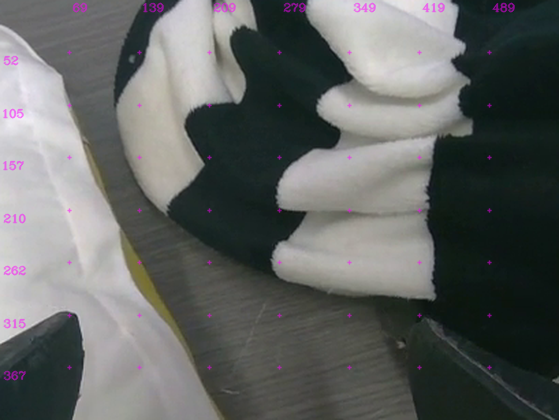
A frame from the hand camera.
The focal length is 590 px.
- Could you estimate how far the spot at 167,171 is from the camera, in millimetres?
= 275
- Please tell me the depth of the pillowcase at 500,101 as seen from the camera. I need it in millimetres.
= 186
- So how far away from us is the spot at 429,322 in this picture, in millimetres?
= 137
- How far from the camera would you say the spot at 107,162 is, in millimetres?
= 314
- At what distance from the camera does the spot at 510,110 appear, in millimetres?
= 186
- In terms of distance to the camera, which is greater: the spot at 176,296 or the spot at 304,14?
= spot at 176,296
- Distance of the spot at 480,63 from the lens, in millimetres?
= 188
